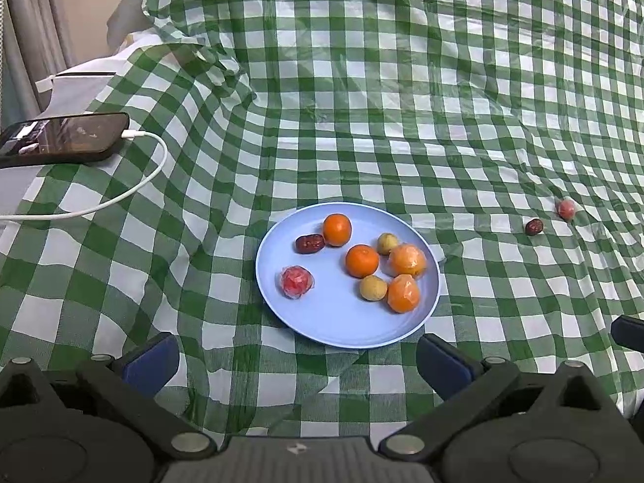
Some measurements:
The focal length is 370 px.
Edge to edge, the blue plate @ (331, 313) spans one hundred ninety-six millimetres.
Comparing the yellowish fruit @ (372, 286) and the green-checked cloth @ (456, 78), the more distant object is the green-checked cloth.
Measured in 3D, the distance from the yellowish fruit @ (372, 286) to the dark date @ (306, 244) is ninety millimetres.
